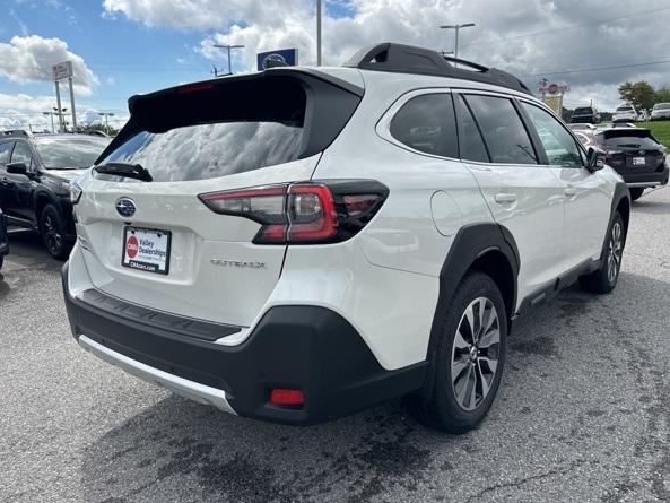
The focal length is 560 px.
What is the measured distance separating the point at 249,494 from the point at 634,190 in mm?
11722

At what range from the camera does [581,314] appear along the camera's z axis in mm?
4674

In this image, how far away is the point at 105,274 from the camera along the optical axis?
276 cm

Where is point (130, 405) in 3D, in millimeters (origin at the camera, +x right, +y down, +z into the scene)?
(-1199, 901, 3265)

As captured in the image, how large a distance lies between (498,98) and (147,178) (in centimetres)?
216

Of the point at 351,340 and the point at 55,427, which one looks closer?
the point at 351,340

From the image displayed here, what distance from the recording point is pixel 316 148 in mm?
2139

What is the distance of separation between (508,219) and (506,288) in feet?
1.34

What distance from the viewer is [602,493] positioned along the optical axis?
7.70ft

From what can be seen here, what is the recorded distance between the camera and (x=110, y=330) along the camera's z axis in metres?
2.56

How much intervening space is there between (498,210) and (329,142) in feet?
3.86

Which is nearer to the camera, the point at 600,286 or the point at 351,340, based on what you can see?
the point at 351,340

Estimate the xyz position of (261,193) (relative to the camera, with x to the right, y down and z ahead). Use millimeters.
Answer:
(-271, -213, 2062)

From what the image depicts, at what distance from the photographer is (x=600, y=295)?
5.19 m

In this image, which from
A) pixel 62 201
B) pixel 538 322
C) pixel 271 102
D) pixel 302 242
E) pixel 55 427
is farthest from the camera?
pixel 62 201

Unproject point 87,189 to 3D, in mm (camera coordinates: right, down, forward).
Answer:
(-1250, -314, 2813)

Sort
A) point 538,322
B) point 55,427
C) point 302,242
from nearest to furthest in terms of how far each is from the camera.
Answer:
point 302,242
point 55,427
point 538,322

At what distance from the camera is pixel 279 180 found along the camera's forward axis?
206cm

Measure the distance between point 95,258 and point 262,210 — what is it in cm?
122

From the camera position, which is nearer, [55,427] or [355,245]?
[355,245]

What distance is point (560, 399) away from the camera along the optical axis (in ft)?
10.5

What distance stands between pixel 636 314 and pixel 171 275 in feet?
12.9

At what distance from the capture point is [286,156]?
84.6 inches
